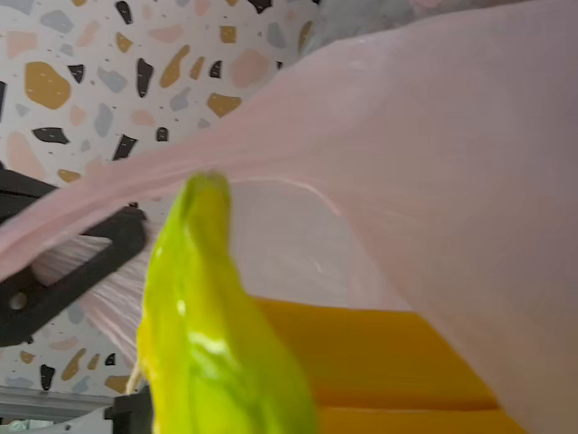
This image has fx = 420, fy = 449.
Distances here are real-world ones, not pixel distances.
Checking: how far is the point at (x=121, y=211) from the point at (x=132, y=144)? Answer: It's about 46.2cm.
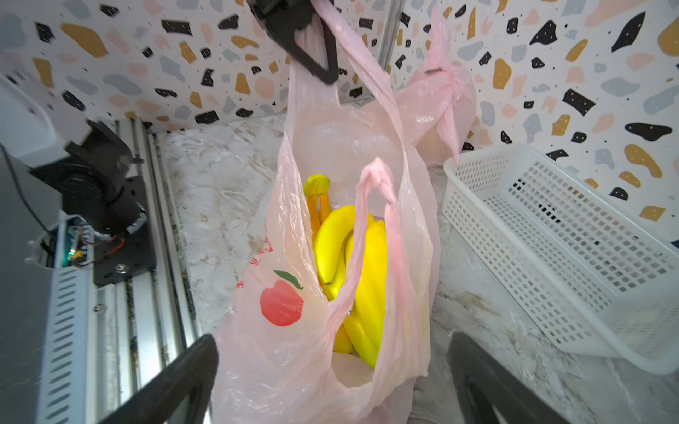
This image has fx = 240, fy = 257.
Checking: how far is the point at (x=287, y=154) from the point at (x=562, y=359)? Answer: It's about 47.3cm.
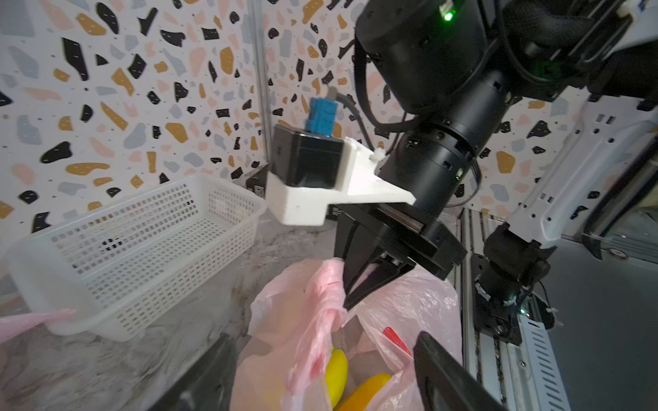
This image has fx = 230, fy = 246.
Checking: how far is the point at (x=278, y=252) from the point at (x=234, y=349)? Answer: It's about 44.2cm.
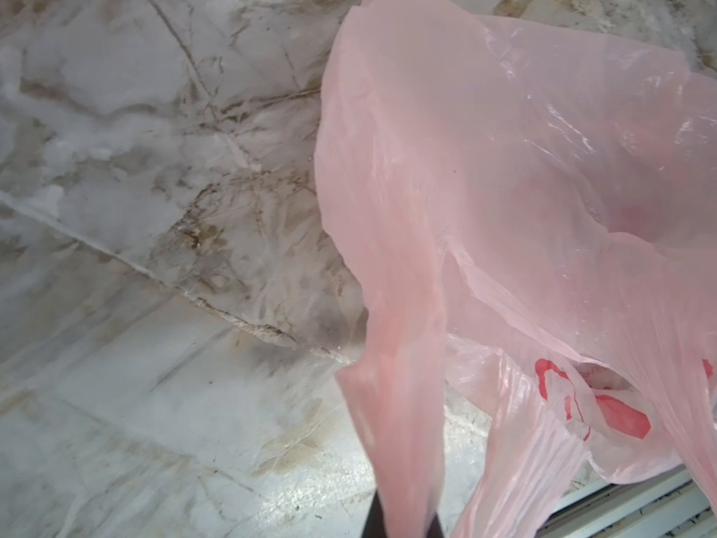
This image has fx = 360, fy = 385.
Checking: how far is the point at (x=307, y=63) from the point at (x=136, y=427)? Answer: It's about 24.5cm.
